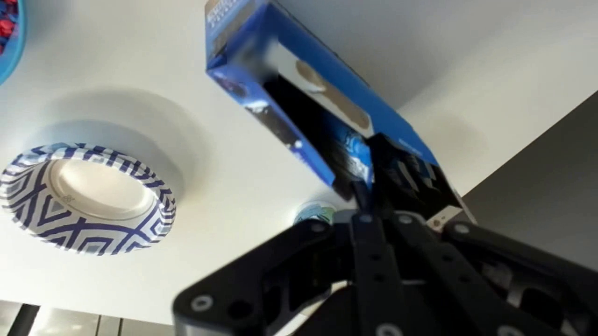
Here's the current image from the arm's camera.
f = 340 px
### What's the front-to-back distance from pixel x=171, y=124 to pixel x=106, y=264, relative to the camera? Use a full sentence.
The depth gap between pixel x=171, y=124 and the farther pixel x=106, y=264 is 12.7cm.

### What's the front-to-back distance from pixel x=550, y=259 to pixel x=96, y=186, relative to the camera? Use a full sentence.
The depth gap between pixel x=550, y=259 and the farther pixel x=96, y=186 is 25.9cm.

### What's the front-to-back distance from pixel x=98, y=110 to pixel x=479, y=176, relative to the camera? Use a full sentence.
The depth gap between pixel x=98, y=110 and the farther pixel x=479, y=176 is 12.4cm.

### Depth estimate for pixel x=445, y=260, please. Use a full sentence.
In this image, the depth of pixel x=445, y=260 is roughly 9.6cm.

